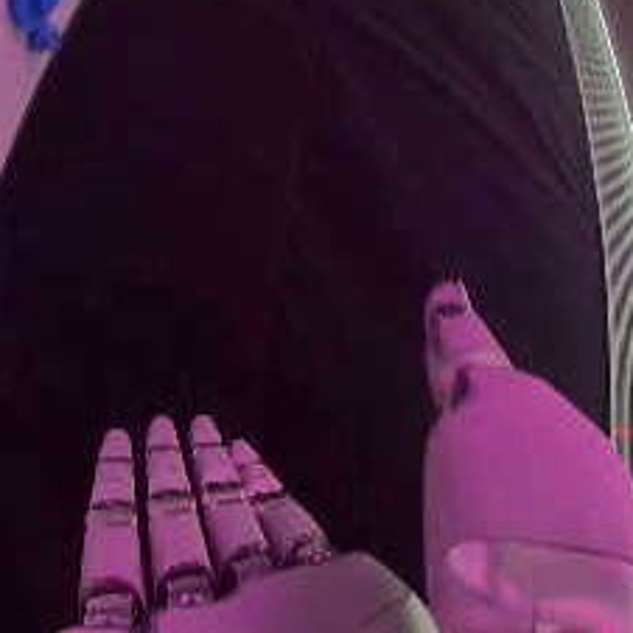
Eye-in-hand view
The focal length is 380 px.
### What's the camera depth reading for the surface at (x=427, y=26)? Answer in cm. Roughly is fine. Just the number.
97

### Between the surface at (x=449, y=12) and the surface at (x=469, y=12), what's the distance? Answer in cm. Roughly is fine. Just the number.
14

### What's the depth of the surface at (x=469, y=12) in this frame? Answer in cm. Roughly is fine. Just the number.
112

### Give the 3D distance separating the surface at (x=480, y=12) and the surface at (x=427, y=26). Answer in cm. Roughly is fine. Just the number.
40

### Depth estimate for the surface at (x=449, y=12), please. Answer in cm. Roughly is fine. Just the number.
105

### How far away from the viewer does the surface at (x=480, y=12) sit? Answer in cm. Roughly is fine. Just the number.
116

